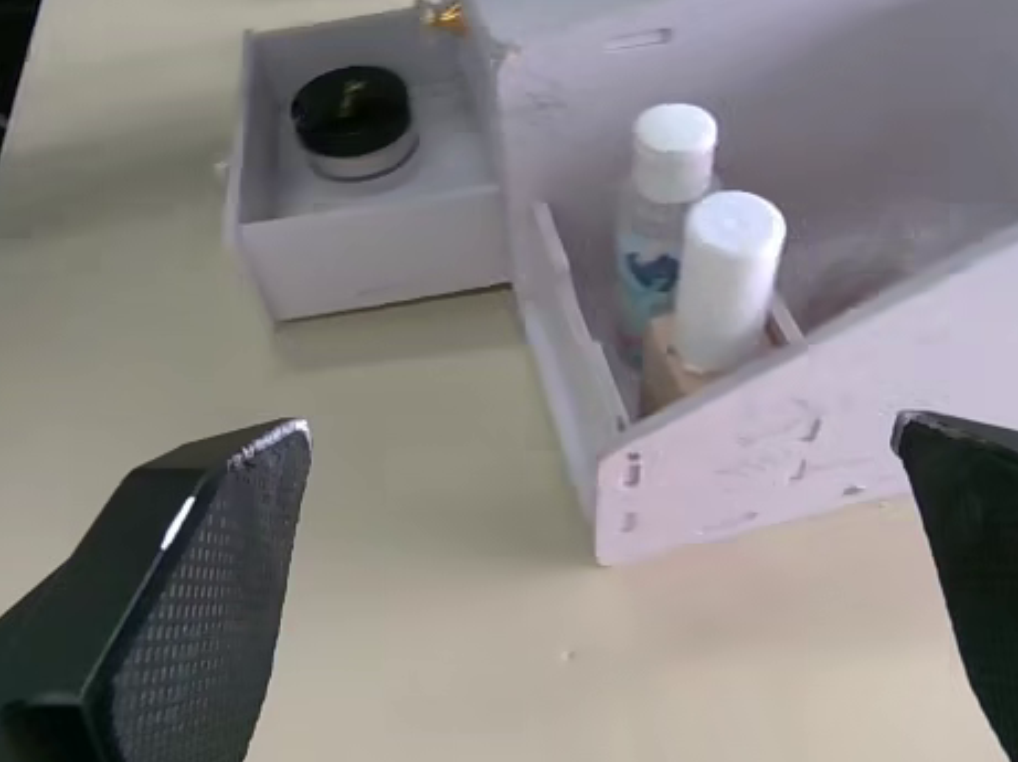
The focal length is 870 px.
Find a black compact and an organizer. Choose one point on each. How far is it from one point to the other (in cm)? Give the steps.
Black compact: at (352, 115), depth ≈ 37.1 cm
Organizer: at (970, 270), depth ≈ 20.6 cm
Offset across the image ≈ 20.0 cm
Depth offset = 37.1 - 20.6 = 16.5 cm
Distance = √(offset across the image² + depth offset²) = √(20.0² + 16.5²) = 25.9 cm
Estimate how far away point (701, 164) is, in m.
0.242
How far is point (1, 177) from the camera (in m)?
0.431
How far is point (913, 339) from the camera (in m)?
0.223
